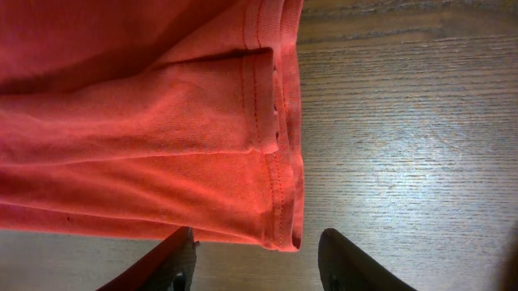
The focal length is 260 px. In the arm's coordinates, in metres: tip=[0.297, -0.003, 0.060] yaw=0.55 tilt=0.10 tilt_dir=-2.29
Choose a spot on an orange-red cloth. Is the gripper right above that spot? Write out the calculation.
Orange-red cloth: pixel (150, 91)
Where the gripper would land: (267, 159)
Gap right in the image ~ -0.057 m
Gap up in the image ~ 0.039 m
Image right, in the arm's axes = (cos(yaw), sin(yaw)) = (cos(0.55), sin(0.55)) = (0.853, 0.523)
Image up, in the arm's axes = (-sin(yaw), cos(yaw)) = (-0.523, 0.853)
Move = gap right * image right + gap up * image up = -0.057 * (0.853, 0.523) + 0.039 * (-0.523, 0.853) = (-0.069, 0.003) m
Goal = tip + move = (0.297, -0.003) + (-0.069, 0.003) = (0.228, 0.000) m
Distance to move = sqrt((-0.069)**2 + 0.003**2) = 0.069 m
Lined up (within 0.02 m)? 0.069 >= 0.02, so no
